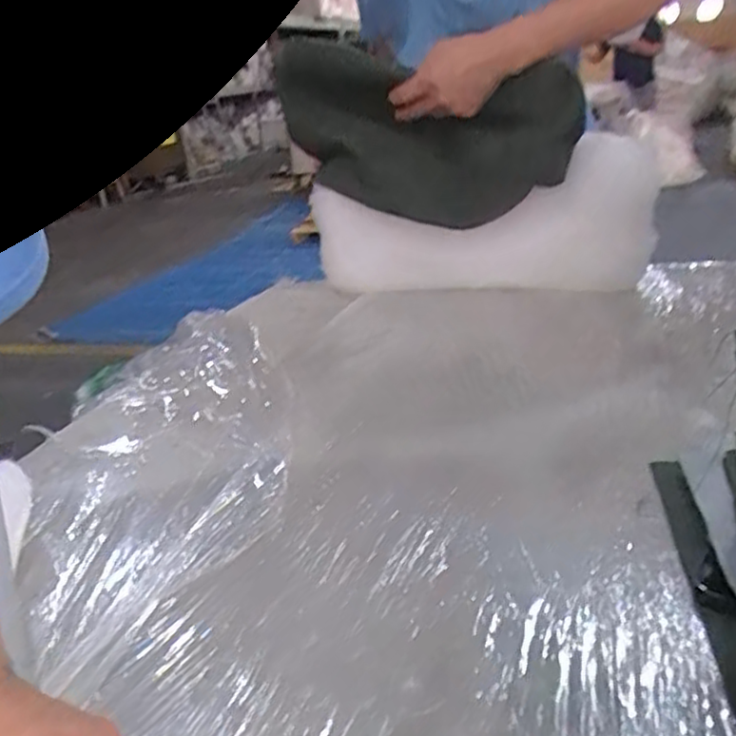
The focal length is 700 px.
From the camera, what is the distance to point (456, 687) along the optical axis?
0.384 meters

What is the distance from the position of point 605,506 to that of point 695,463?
0.074m

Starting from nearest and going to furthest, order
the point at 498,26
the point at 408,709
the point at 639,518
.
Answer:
the point at 408,709, the point at 639,518, the point at 498,26

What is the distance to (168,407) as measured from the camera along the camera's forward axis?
29.52 inches

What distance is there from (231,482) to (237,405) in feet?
0.515

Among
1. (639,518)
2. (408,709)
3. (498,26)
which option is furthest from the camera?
(498,26)

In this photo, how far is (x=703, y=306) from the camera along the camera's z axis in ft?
2.904

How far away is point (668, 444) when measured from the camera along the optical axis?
1.880 ft

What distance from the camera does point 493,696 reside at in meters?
0.378

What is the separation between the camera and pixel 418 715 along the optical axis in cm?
37.1

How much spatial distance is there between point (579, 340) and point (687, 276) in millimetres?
283

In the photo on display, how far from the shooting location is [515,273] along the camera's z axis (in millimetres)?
1052

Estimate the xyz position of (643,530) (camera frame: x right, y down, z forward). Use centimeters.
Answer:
(19.4, 11.4, 49.2)

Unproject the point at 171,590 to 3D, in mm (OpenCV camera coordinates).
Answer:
(-142, 161, 506)

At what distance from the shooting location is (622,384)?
27.64 inches

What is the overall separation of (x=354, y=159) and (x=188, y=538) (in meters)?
0.633

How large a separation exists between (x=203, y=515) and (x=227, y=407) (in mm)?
196

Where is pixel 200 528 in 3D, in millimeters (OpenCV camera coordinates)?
(-135, 129, 564)

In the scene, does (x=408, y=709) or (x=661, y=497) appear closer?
(x=408, y=709)

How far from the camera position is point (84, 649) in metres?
0.460

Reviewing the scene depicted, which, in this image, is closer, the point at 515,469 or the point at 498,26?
the point at 515,469

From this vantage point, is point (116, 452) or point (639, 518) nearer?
point (639, 518)

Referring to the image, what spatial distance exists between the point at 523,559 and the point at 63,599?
0.327 m
